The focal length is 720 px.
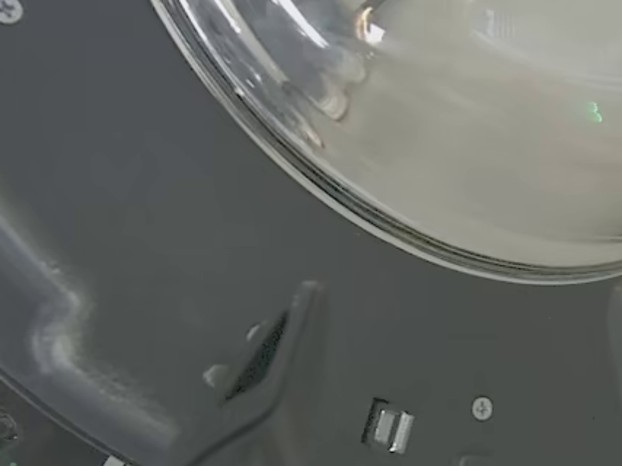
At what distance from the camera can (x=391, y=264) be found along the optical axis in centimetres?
21.8

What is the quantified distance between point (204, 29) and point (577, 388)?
16.3 centimetres

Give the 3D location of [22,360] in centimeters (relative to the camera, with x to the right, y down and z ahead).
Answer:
(-6.9, 3.1, 19.3)

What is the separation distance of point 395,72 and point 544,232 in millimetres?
75

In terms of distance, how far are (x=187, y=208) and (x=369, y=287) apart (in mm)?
57

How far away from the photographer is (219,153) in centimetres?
20.7

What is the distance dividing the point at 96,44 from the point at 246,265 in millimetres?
71

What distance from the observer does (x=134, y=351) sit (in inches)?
7.81

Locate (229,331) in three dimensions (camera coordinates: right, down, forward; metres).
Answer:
(-0.021, 0.027, 0.205)

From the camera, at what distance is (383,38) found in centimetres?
19.8

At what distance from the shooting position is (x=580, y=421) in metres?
0.233

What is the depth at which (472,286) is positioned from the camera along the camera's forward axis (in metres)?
0.224

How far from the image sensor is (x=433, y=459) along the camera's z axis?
21.5 centimetres

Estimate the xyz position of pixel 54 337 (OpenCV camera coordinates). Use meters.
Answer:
(-0.062, 0.026, 0.194)

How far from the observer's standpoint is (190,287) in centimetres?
20.3

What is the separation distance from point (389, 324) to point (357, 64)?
7.7cm

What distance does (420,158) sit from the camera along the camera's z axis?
213mm

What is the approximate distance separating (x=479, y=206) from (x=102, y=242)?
4.27 inches
